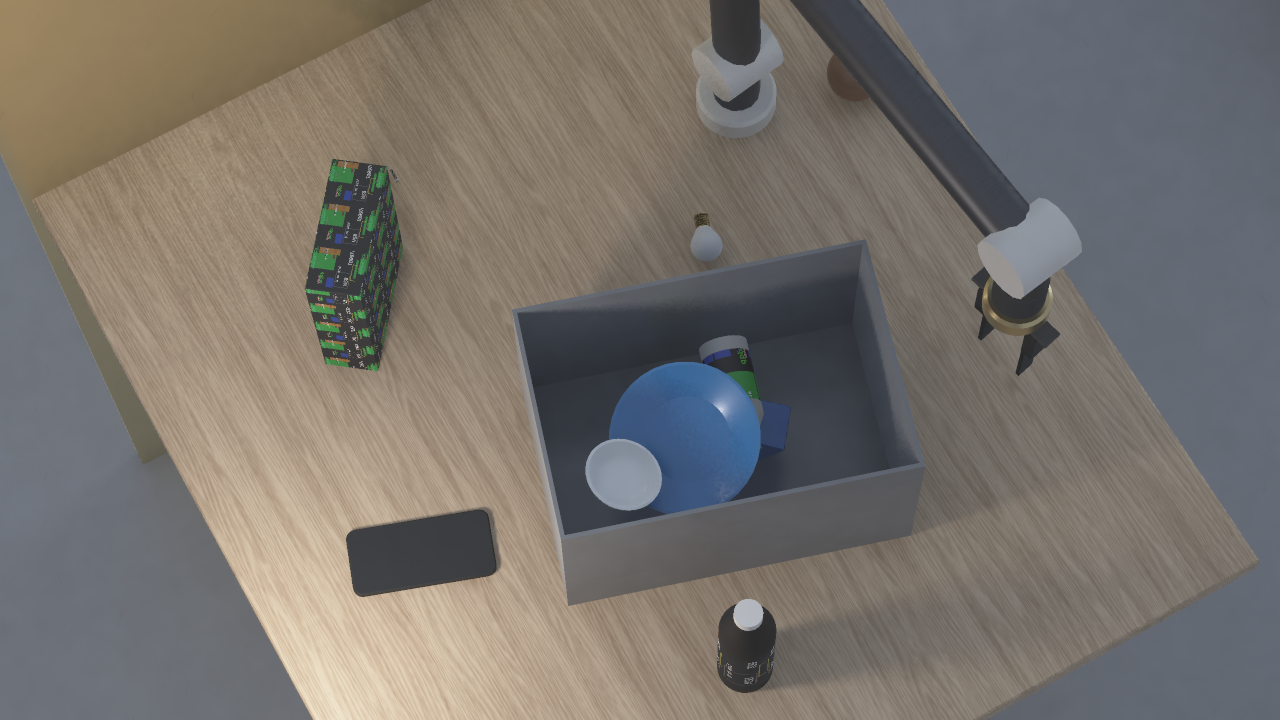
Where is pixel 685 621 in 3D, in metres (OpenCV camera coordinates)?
(0.049, 0.281, 3.399)

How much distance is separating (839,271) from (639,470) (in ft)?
1.012

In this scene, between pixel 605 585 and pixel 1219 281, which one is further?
pixel 1219 281

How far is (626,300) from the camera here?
10.920 ft

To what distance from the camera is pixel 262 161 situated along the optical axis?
3.610 m

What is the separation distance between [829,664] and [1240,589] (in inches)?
43.92

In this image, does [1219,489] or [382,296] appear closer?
[382,296]

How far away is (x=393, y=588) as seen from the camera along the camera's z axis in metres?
3.408

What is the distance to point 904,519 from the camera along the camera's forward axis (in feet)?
11.076

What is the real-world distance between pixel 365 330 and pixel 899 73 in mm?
662

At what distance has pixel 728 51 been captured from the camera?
3464mm

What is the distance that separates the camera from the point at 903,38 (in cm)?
366.0

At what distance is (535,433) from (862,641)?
1.372ft

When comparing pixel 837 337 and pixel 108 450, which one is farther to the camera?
pixel 108 450

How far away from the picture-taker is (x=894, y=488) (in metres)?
3.273

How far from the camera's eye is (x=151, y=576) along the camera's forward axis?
4334 millimetres

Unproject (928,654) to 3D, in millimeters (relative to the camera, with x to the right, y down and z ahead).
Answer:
(309, 315, 3382)
